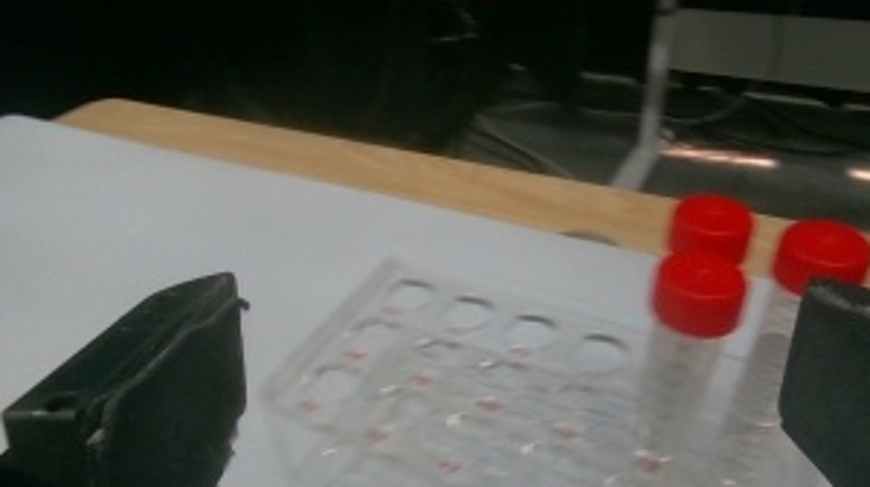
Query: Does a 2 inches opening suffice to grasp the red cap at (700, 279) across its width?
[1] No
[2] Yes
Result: 2
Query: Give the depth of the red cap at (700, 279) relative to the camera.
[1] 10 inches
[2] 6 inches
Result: 2
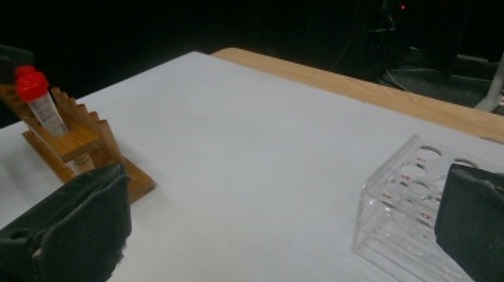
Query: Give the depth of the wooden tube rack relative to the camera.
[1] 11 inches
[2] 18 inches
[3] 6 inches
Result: 1
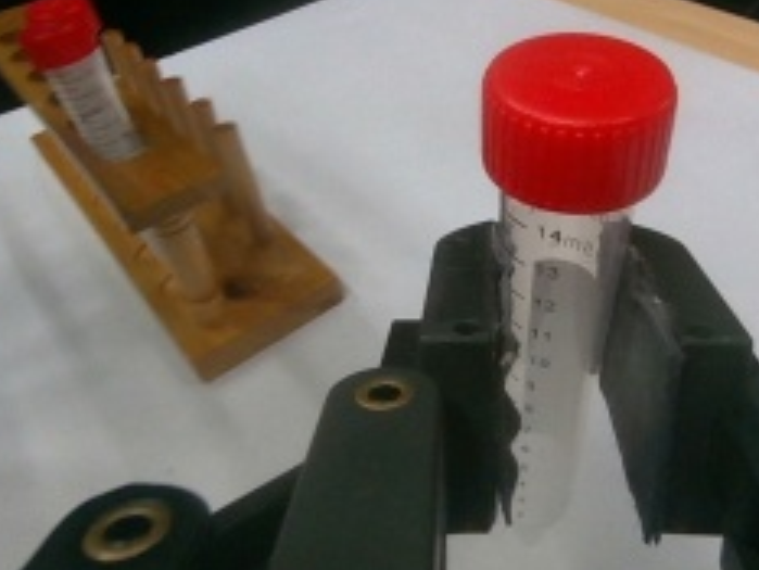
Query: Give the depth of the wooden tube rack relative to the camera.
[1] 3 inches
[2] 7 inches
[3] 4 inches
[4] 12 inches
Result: 4
